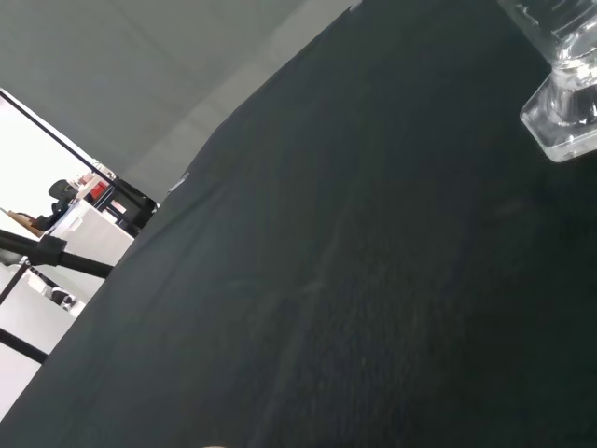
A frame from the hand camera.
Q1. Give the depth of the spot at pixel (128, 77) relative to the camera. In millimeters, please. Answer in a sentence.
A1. The spot at pixel (128, 77) has a depth from the camera of 2052 mm.

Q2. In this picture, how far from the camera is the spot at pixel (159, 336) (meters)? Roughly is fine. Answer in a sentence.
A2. Relative to the camera, the spot at pixel (159, 336) sits at a depth of 0.38 m.

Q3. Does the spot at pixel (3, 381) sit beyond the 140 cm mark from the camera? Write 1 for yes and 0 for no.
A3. 1

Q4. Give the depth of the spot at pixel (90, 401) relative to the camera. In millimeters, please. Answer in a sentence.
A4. The spot at pixel (90, 401) sits 393 mm from the camera.

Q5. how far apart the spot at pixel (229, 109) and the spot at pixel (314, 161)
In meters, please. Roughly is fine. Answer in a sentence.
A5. The Euclidean distance from the spot at pixel (229, 109) to the spot at pixel (314, 161) measures 1.69 m.

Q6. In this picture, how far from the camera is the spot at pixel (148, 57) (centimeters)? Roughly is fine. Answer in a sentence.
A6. The range from the camera to the spot at pixel (148, 57) is 197 cm.

